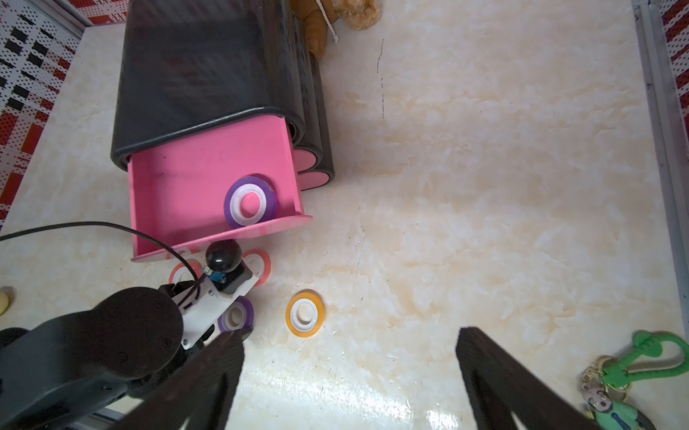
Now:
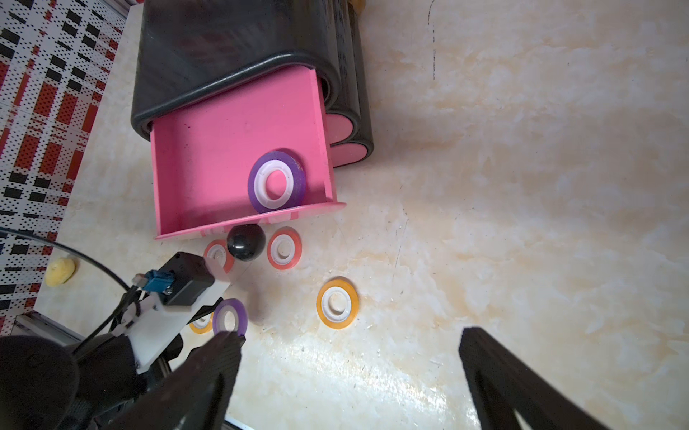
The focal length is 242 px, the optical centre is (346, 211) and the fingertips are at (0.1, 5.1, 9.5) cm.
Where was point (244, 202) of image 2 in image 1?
[220, 220]
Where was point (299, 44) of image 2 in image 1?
[271, 100]
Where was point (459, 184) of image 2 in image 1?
[405, 204]
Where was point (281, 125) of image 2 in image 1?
[254, 155]
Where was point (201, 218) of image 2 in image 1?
[177, 237]
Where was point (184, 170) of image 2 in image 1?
[160, 195]
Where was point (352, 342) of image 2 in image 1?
[319, 348]
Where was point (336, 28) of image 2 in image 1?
[301, 81]
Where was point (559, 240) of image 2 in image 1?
[480, 247]
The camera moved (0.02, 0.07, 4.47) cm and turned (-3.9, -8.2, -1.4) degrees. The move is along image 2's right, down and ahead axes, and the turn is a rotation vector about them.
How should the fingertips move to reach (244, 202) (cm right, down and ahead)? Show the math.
Match in image 1: (220, 220)
Lens distortion: small
Without the rotation = (220, 220) rotated by (3.9, 8.2, 1.4) degrees = (261, 201)
Shift in x = 261 − 244 = 17 px
Pixels from centre = 261 − 346 = -85 px
Depth = (focal length × move right − pixels from centre × move ahead) ÷ shift = (242 × 0.02 − (-85) × 4.47) ÷ 17 = (4.84 − (-379.95)) ÷ 17 = 384.79 ÷ 17 = 22.6 cm
Right of the camera = (x − centre x) × depth ÷ focal length = (244 − 346) × 22.6 ÷ 242 = -9.5 cm
Down from the camera = (y − centre y) × depth ÷ focal length = (202 − 211) × 22.6 ÷ 242 = -0.8 cm
Offset = (right, down, depth) − fingertips = (-9.5, -0.8, 22.6) − (0.1, 5.1, 9.5) = (-9.6, -5.9, 13.1) cm
Would the fingertips close on that exact spot? no
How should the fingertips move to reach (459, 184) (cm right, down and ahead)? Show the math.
Match in image 1: (405, 204)
Lens distortion: small
Without the rotation = (405, 204) rotated by (3.9, 8.2, 1.4) degrees = (444, 189)
Shift in x = 444 − 459 = -15 px
Pixels from centre = 444 − 346 = 98 px
Depth = (focal length × move right − pixels from centre × move ahead) ÷ shift = (242 × 0.02 − 98 × 4.47) ÷ (-15) = (4.84 − 438.06) ÷ (-15) = -433.22 ÷ (-15) = 28.9 cm
Right of the camera ≈ 13.5 cm
Down from the camera ≈ -3.0 cm
Offset = (right, down, depth) − fingertips = (13.5, -3.0, 28.9) − (0.1, 5.1, 9.5) = (13.4, -8.1, 19.4) cm
Would the fingertips close on that exact spot? no
